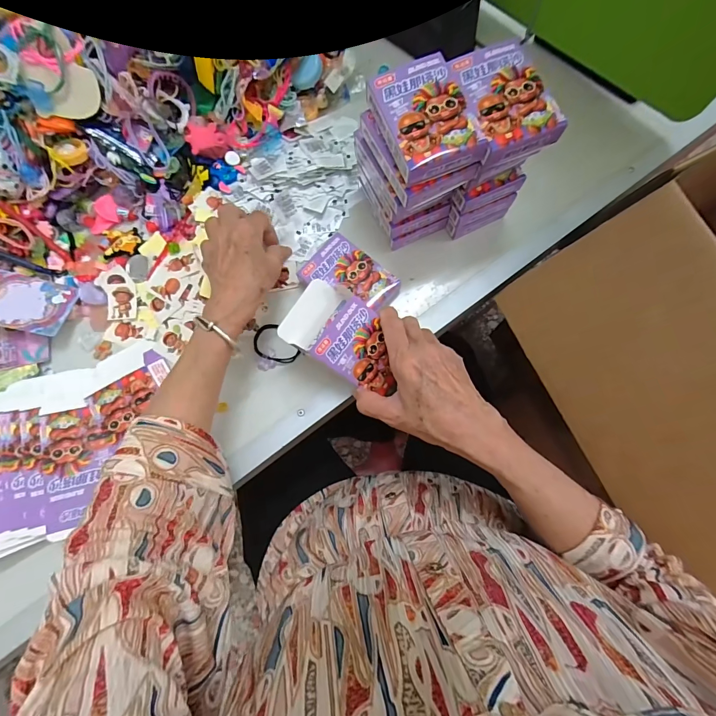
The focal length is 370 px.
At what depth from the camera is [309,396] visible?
1.293 feet

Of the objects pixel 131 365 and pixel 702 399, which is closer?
pixel 702 399

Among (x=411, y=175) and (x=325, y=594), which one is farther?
(x=411, y=175)

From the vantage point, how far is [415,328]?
1.121 ft

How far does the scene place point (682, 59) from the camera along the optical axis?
38.0cm

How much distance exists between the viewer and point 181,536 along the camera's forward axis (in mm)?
272

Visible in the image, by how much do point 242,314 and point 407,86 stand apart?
0.229 m

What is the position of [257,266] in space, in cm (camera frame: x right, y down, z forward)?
(-9.1, -8.2, 33.1)

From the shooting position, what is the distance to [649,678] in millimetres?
180

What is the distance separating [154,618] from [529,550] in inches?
10.22

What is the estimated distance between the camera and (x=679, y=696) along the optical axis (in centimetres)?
17.1

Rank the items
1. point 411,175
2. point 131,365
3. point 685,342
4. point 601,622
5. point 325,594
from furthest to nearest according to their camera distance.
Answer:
point 131,365 > point 685,342 > point 411,175 > point 325,594 > point 601,622

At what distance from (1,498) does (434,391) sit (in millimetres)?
412

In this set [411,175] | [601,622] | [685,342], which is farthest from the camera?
[685,342]

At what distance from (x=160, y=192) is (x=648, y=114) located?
1.879 feet

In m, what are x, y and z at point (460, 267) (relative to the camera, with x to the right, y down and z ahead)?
(0.115, -0.102, 0.412)

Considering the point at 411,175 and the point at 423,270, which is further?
the point at 423,270

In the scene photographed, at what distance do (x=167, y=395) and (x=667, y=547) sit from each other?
1.616 ft

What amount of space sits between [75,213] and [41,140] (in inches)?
2.93

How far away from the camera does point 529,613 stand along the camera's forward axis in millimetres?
223

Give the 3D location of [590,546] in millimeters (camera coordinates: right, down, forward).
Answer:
(188, 152, 297)

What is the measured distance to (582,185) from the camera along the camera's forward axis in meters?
0.428

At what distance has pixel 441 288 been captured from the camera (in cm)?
40.6
